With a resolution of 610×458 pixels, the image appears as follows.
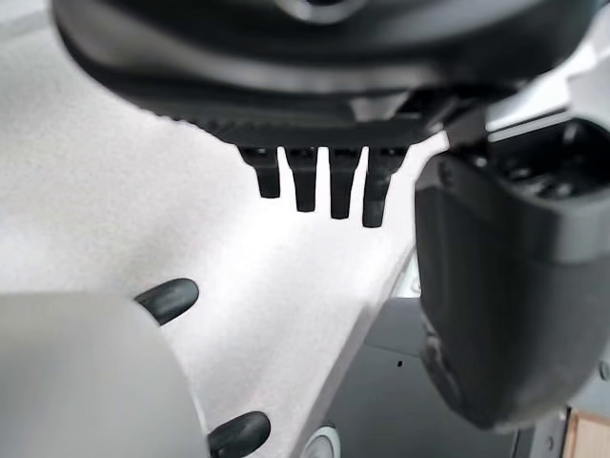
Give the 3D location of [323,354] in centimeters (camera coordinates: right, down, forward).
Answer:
(1.0, 26.1, 64.9)

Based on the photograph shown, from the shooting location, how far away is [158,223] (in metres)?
0.552

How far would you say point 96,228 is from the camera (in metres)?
0.507

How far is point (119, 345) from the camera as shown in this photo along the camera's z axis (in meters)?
0.157

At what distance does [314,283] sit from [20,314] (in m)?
0.570

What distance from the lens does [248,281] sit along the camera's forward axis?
0.612 m

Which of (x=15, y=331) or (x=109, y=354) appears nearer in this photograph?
(x=15, y=331)

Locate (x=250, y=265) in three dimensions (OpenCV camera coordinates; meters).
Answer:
(-0.149, 0.058, 0.620)

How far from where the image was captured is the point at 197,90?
0.052 metres

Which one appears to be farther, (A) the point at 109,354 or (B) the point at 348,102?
(A) the point at 109,354

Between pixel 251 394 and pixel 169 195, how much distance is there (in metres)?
0.425

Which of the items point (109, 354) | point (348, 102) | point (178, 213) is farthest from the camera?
point (178, 213)

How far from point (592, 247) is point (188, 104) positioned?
2.96 inches

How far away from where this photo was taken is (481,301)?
0.064 metres

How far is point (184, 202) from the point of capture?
0.580 metres

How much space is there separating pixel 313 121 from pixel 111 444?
0.137 meters

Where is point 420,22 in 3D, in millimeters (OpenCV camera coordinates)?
(15, -32, 42)

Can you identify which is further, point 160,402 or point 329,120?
point 160,402

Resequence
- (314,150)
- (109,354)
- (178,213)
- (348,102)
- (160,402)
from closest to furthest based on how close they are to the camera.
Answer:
(348,102) < (314,150) < (109,354) < (160,402) < (178,213)

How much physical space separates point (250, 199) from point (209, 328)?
281 millimetres

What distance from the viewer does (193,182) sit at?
595mm

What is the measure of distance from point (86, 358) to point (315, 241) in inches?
23.31

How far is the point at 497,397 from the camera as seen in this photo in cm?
6.7
